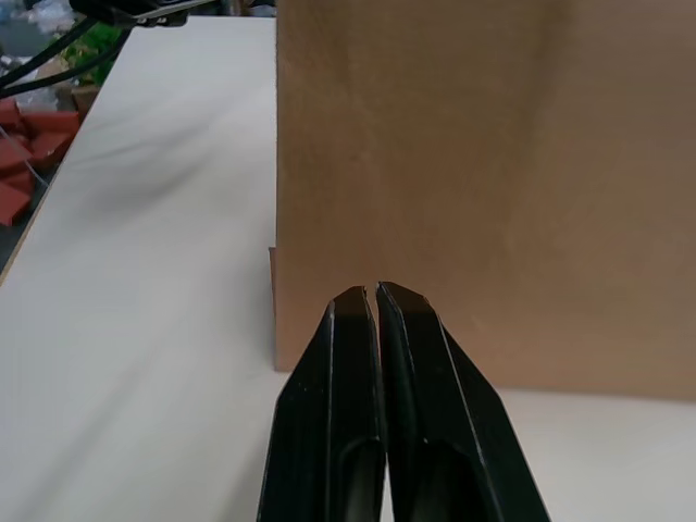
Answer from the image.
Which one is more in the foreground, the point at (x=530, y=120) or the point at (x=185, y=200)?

point at (x=530, y=120)

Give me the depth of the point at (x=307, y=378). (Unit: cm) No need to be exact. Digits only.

7

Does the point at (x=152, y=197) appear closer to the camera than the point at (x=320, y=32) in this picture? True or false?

false

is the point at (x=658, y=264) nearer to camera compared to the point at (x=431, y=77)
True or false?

false

